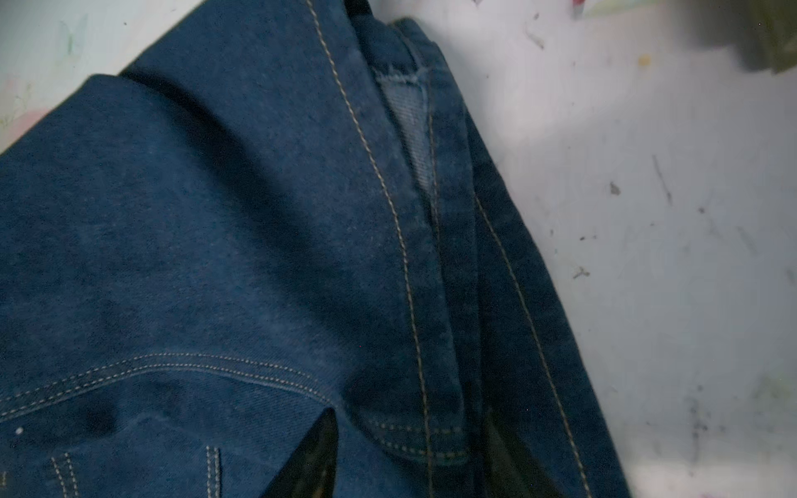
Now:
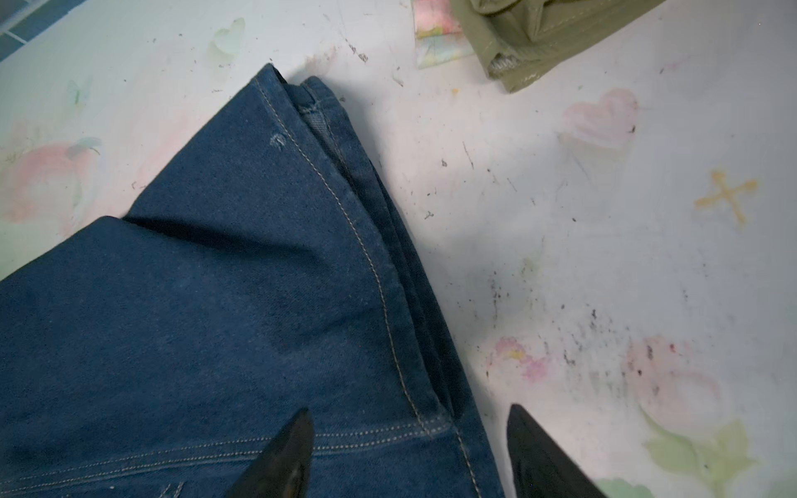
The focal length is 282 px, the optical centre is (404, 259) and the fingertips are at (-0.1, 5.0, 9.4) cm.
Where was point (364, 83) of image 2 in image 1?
[474, 40]
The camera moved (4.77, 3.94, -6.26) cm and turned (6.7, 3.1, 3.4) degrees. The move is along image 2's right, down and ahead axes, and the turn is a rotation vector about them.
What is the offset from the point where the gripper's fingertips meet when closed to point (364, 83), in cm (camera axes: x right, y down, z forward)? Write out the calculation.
Same point in image 1: (474, 40)
Lens distortion: small
Corrected for the turn = (474, 40) rotated by (-6.7, -3.1, -3.4) degrees = (442, 88)
Disparity in x = 442 - 364 = 78 px
Pixels from centre = 442 - 404 = 38 px
Depth = (focal length * move right - pixels from centre * move ahead) / disparity = (282 * 4.77 - 38 * (-6.26)) / 78 = (1345.14 - (-237.88)) / 78 = 1583.02 / 78 = 20.3 cm
Right of the camera ~ -2.9 cm
Down from the camera ~ -11.9 cm
Offset = (right, down, depth) - fingertips = (-2.9, -11.9, 20.3) - (-0.1, 5.0, 9.4) = (-2.8, -16.9, 10.9) cm
If I closed now, would that point be between the fingertips? no
